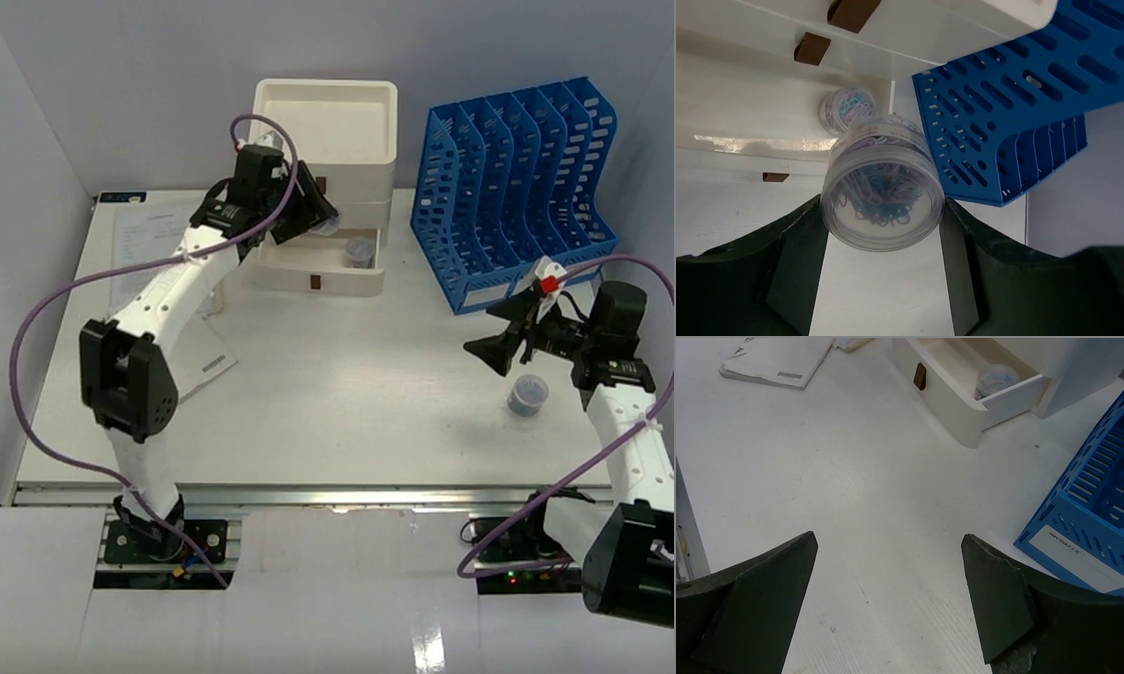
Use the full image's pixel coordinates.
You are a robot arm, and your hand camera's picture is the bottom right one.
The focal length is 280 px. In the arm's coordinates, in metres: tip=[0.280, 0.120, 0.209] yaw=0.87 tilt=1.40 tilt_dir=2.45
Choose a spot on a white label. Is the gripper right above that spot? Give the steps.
White label: at (1067, 544)
Where the gripper would land: (901, 606)
Offset right in the picture ≈ 0.168 m
Offset up in the picture ≈ 0.045 m
Picture right, in the arm's axes = (cos(yaw), sin(yaw)) = (cos(0.87), sin(0.87)) = (0.645, 0.764)
Picture up, in the arm's axes = (-sin(yaw), cos(yaw)) = (-0.764, 0.645)
Move = offset right × picture right + offset up × picture up = 0.168 × (0.645, 0.764) + 0.045 × (-0.764, 0.645) = (0.074, 0.157) m
Target = tip + move = (0.280, 0.120) + (0.074, 0.157) = (0.354, 0.277) m
Distance to move = √(0.074² + 0.157²) = 0.174 m
Lined up (within 0.02 m)? 0.174 ≥ 0.02, so no
